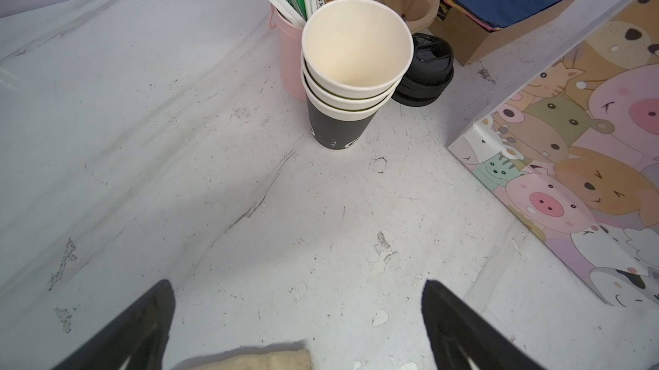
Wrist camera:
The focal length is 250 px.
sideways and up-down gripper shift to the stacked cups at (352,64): 51 millimetres to the right, then 51 millimetres up
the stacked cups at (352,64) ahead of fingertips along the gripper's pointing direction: 203 millimetres
